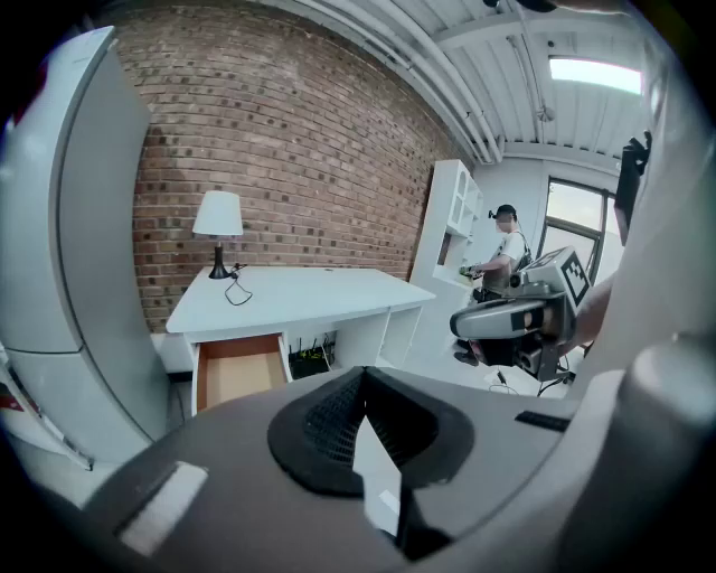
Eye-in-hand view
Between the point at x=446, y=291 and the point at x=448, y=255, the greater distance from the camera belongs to the point at x=448, y=255.
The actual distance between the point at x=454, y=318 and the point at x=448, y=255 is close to 2216 millimeters.
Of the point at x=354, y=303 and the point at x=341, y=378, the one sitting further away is the point at x=354, y=303.
